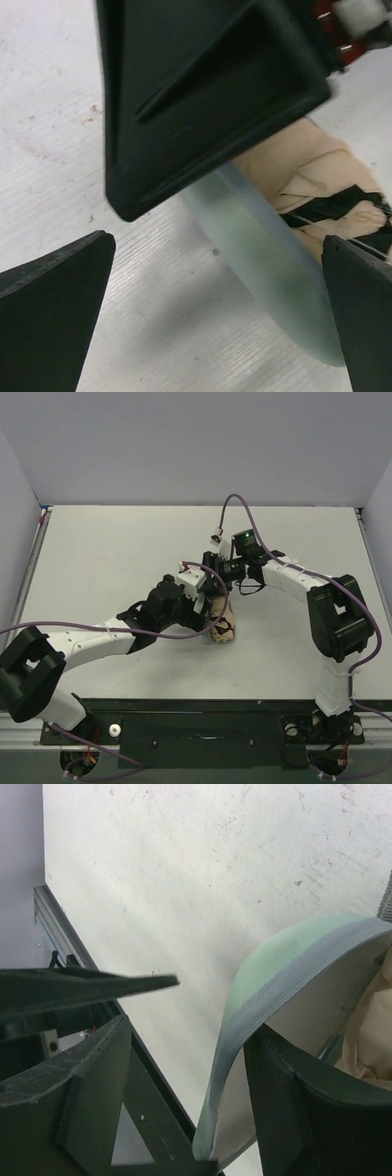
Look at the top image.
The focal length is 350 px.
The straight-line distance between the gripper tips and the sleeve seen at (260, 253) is 0.02 metres.
